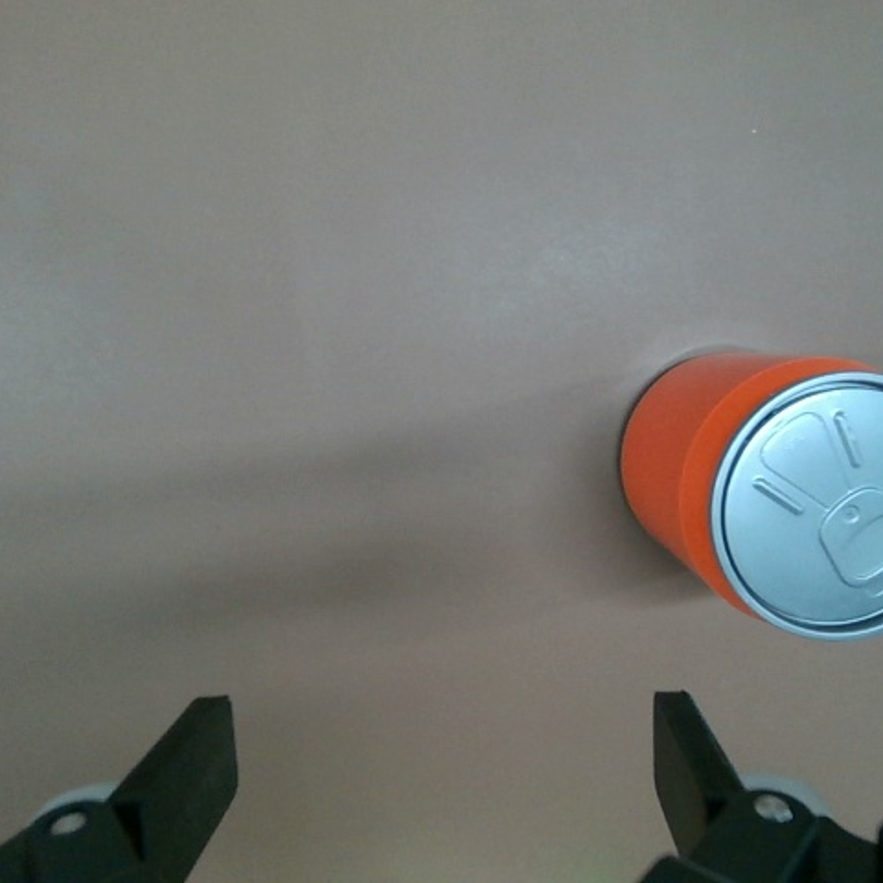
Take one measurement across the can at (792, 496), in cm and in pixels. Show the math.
True size ≈ 16.6 cm
Opposite edges: (743, 611), (852, 361)
Apparent size = √((852 − 743)² + (611 − 361)²) = 273 px
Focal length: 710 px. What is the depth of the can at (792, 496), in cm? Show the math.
Depth = focal length × true size ÷ apparent size = 710 × 16.6 ÷ 273 = 43.2 cm
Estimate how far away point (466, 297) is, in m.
0.597
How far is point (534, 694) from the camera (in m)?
0.656
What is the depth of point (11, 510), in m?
0.606
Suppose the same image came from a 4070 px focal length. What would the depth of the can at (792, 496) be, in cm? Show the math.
Depth = focal length × true size ÷ apparent size = 4070 × 16.6 ÷ 273 = 247.5 cm
